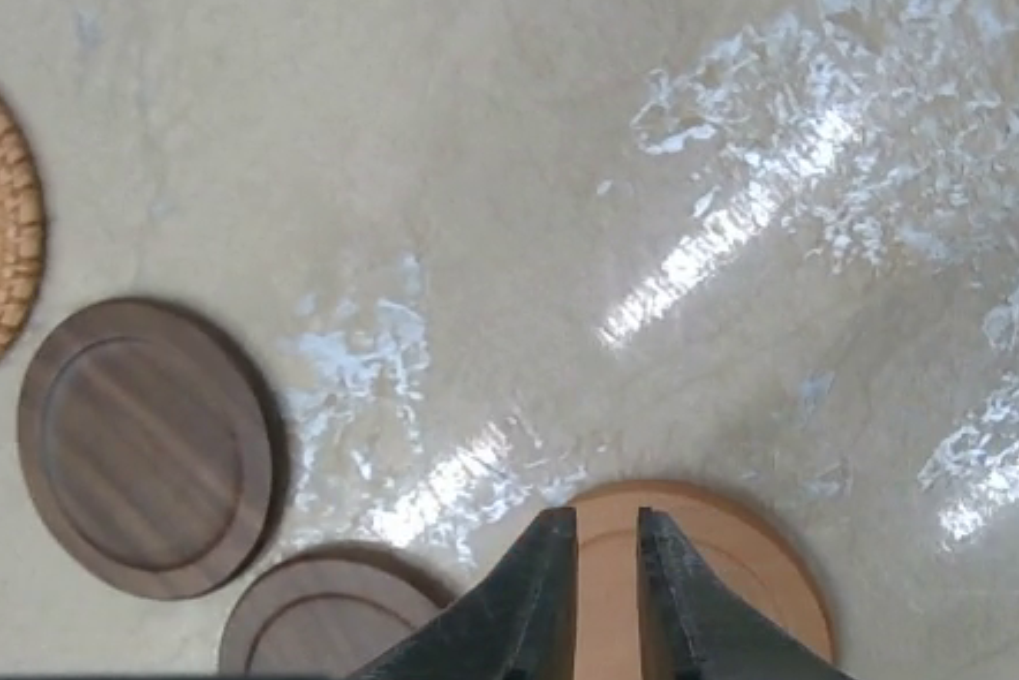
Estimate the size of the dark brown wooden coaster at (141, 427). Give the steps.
Actual size ~ 8.8 cm
Edge pixels: (146, 303), (146, 595)
Apparent size = 595 - 303 = 292 px
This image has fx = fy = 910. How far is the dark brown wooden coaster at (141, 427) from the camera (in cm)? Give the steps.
Depth = focal length * actual size / apparent size = 910 * 8.8 / 292 = 27.4 cm
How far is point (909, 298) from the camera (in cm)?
20.9
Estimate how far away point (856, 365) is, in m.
0.215
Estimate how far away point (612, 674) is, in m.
0.243
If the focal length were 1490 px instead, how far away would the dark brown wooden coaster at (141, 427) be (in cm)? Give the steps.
Depth = focal length * actual size / apparent size = 1490 * 8.8 / 292 = 44.9 cm
